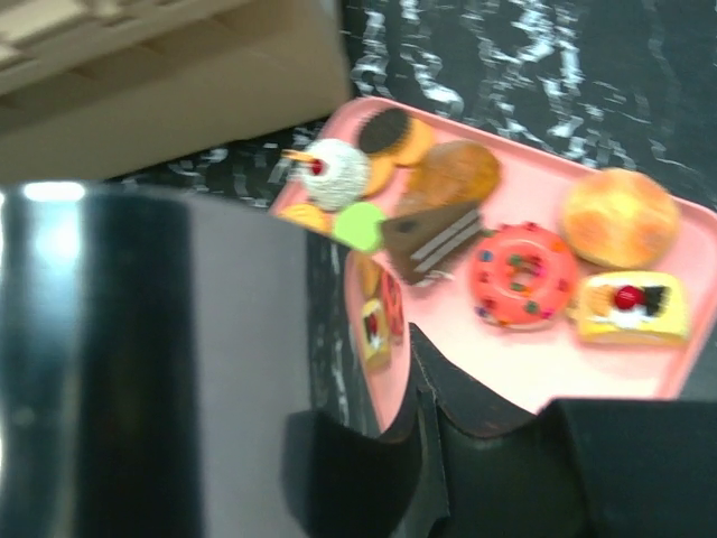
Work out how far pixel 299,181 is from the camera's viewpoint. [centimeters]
approximately 38.1 cm
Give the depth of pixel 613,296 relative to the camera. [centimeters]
approximately 25.8 cm
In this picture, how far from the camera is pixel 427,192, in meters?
approximately 0.352 m
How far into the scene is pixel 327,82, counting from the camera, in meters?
approximately 0.385 m
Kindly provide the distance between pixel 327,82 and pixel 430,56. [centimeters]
approximately 10.1 cm
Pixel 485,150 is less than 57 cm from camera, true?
yes
